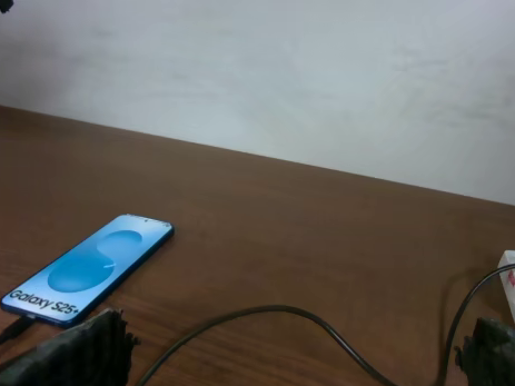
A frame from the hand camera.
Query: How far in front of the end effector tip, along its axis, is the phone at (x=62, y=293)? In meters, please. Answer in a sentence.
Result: Counting only the direction the gripper points, the phone at (x=62, y=293) is ahead of the jaw tips by 0.179 meters.
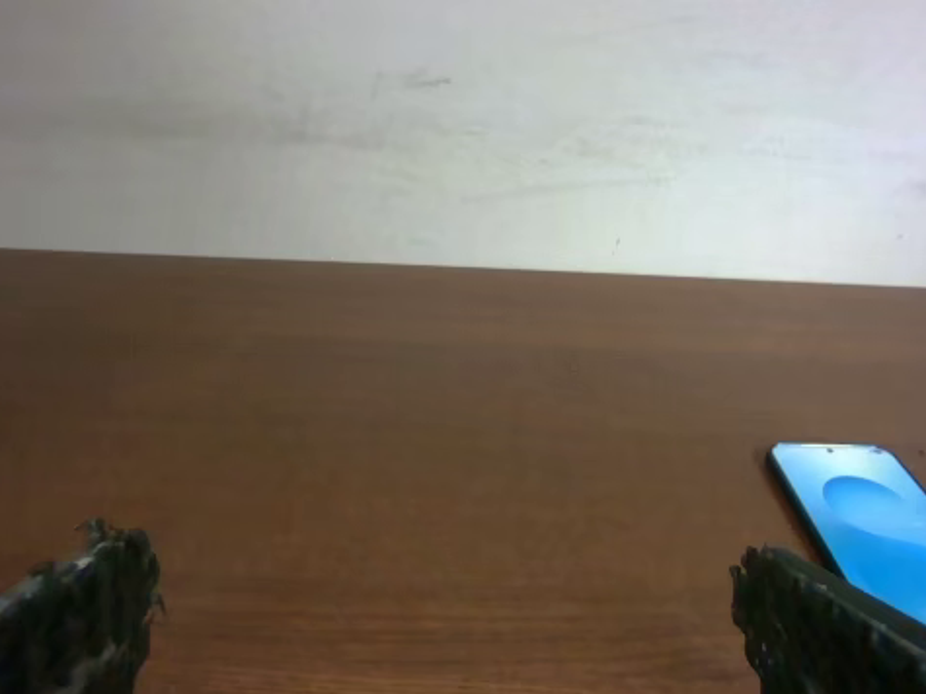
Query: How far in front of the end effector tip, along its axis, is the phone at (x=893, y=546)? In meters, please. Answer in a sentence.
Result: Counting only the direction the gripper points, the phone at (x=893, y=546) is ahead of the jaw tips by 0.172 meters.
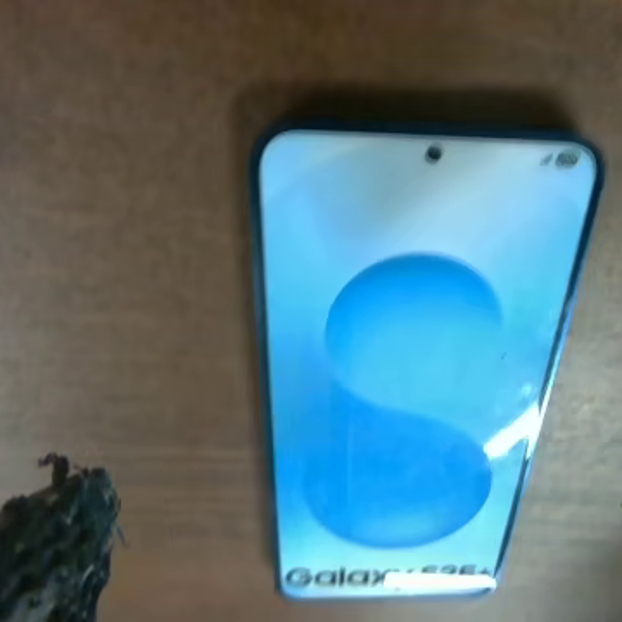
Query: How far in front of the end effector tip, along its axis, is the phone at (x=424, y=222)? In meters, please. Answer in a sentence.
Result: Counting only the direction the gripper points, the phone at (x=424, y=222) is ahead of the jaw tips by 0.051 meters.
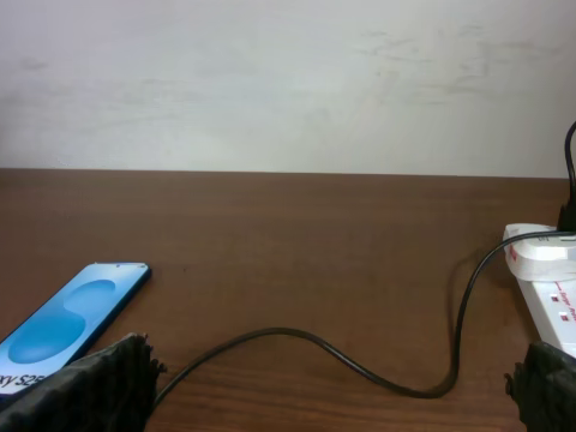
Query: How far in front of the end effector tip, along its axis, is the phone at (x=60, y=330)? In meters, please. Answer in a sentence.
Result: Counting only the direction the gripper points, the phone at (x=60, y=330) is ahead of the jaw tips by 0.184 meters.
